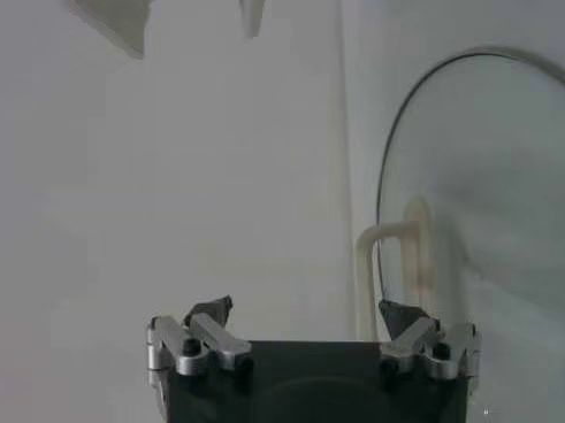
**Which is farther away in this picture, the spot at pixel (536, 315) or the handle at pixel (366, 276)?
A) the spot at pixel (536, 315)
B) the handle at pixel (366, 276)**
B) the handle at pixel (366, 276)

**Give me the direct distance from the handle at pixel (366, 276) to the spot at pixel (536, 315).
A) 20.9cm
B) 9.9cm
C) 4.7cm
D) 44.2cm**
B) 9.9cm

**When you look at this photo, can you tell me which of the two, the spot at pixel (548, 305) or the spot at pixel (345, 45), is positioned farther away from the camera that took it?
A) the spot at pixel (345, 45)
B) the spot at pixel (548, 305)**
A) the spot at pixel (345, 45)

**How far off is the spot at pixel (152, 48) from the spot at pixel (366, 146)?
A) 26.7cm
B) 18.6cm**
A) 26.7cm

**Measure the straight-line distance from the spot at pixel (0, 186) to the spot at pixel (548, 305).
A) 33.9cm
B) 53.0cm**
B) 53.0cm

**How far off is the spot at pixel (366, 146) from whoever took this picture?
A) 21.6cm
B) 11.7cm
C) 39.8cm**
C) 39.8cm

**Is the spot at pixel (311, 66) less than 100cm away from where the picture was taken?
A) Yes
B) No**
A) Yes

